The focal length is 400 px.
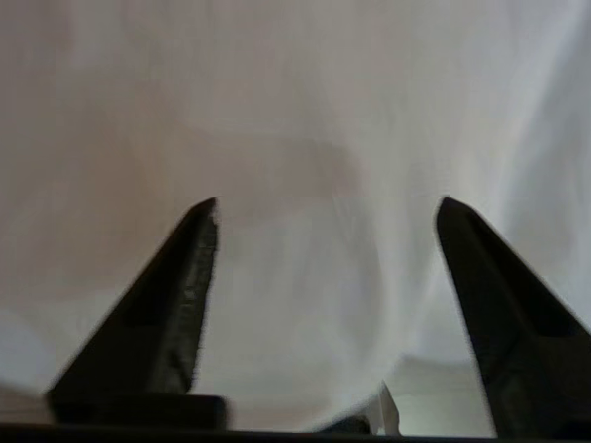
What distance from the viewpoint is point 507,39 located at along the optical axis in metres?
0.212

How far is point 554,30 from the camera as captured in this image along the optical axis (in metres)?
0.231

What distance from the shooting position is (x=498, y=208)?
236mm

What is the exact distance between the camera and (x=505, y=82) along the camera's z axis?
0.708ft

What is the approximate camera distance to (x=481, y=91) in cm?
20.7

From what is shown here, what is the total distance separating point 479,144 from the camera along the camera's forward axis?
0.709 ft

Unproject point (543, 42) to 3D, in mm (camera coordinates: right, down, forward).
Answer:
(143, -103, 231)

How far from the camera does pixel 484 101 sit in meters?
0.211

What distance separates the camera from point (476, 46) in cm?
19.8

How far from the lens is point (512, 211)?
0.243 metres
